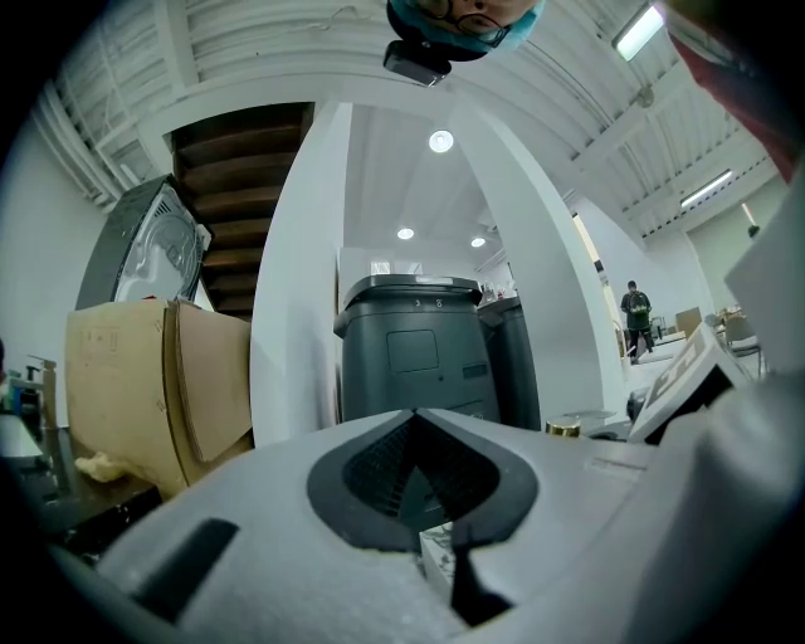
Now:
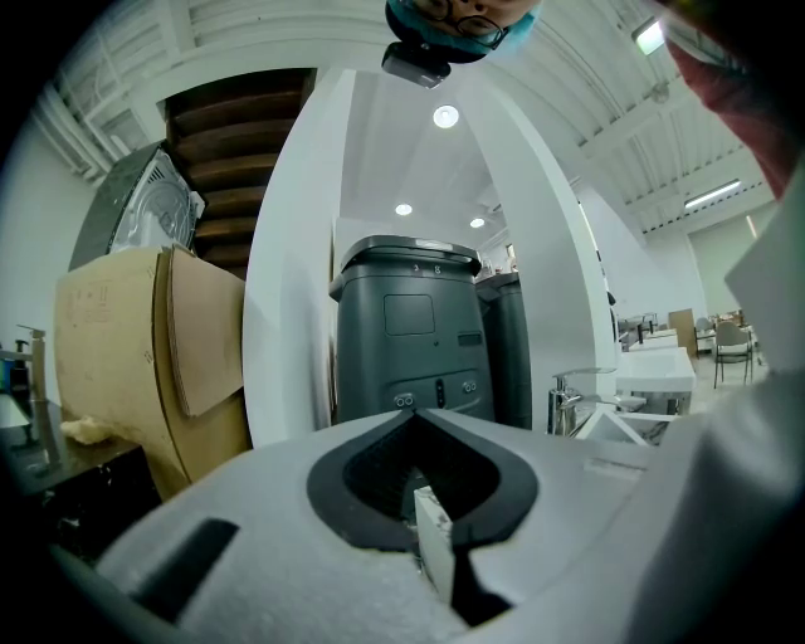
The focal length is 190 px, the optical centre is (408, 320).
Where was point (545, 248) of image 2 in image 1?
[545, 274]
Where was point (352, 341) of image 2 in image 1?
[357, 379]
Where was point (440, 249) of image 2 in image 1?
[441, 284]
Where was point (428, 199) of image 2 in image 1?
[428, 222]
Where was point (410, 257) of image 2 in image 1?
[411, 292]
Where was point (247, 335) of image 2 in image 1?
[254, 379]
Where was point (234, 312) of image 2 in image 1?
[241, 357]
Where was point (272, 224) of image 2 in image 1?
[275, 268]
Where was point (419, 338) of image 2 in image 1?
[423, 374]
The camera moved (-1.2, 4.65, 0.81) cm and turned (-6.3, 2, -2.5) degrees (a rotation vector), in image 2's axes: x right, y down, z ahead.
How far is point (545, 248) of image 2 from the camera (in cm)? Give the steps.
Match in image 1: (545, 274)
Lens distortion: too large to triangulate
Depth by eye ~ 53.1 cm
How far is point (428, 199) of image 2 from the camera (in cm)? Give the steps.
Match in image 1: (428, 222)
Lens distortion: too large to triangulate
Depth by eye ~ 465.0 cm
